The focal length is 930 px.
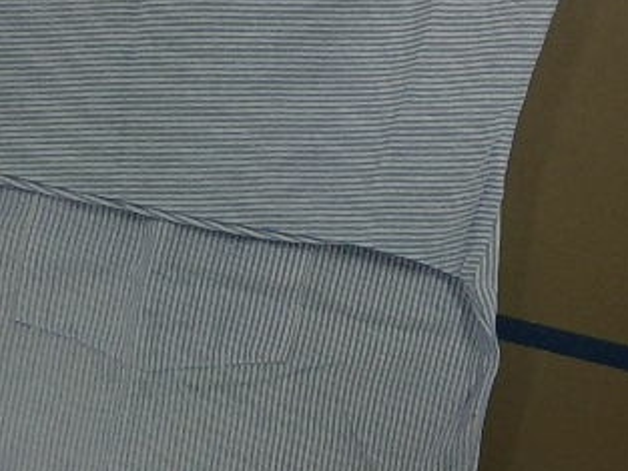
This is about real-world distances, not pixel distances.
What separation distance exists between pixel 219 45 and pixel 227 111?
0.088 ft

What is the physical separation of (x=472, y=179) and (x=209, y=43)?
0.118 metres

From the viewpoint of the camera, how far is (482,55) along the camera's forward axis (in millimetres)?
363

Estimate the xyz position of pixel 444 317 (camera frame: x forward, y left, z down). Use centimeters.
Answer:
(37.9, -5.2, 3.3)

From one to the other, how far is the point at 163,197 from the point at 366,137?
0.276 ft

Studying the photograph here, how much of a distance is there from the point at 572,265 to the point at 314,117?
0.120m

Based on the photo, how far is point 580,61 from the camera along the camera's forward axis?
374mm

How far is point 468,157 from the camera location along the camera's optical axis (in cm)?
36.4

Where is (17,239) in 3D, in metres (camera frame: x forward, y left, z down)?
(0.365, 0.117, 0.002)

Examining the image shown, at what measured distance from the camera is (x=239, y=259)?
374 mm

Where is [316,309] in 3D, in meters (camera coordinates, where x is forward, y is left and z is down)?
(0.379, -0.001, 0.030)

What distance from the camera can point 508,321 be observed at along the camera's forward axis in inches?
15.03

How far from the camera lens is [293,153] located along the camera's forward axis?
0.370 m

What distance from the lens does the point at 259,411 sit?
1.240 ft

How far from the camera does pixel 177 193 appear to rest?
1.211ft

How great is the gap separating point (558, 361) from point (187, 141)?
174mm

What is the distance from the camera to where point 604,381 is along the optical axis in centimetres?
38.4

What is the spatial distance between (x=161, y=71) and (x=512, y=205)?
15.2cm
